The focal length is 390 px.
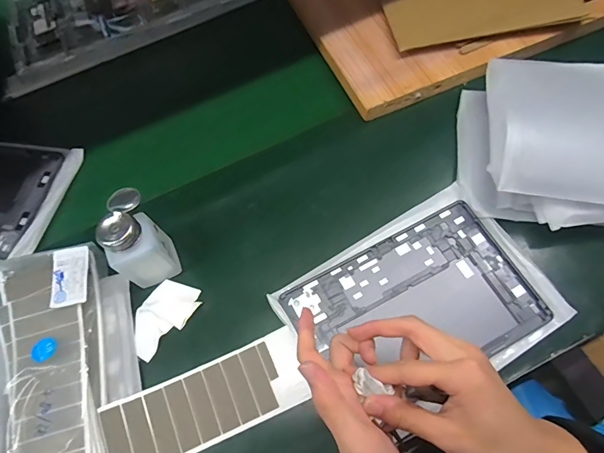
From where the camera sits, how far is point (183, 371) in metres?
0.427

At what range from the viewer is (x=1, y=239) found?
1.698 ft

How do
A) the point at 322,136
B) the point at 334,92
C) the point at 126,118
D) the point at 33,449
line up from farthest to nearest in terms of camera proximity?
1. the point at 126,118
2. the point at 334,92
3. the point at 322,136
4. the point at 33,449

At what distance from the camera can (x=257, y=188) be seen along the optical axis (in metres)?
0.503

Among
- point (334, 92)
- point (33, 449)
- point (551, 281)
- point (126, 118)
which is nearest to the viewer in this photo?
point (33, 449)

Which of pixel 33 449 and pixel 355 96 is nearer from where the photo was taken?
pixel 33 449

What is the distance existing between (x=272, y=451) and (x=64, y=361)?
24.0 cm

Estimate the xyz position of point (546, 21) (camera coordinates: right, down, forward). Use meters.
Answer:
(0.333, -0.278, 0.545)

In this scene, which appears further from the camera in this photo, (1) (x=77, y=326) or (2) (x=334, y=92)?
(2) (x=334, y=92)

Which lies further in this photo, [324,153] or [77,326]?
[324,153]

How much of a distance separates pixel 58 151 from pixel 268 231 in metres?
0.343

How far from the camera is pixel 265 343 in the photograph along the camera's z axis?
0.431 meters

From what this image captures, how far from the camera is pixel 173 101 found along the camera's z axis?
72.7 cm

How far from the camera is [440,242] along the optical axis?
466 mm

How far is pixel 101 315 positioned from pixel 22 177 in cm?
26.8

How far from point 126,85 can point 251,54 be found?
8.88 inches

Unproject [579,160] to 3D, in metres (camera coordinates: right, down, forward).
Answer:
(0.308, -0.073, 0.436)

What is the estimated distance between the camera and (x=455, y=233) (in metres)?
0.468

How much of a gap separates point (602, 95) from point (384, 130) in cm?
24.9

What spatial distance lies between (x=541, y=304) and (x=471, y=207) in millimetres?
134

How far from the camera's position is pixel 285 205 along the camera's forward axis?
1.635 ft

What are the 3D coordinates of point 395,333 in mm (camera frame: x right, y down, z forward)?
(74, 84, 300)

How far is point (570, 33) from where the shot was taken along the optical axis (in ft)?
1.807
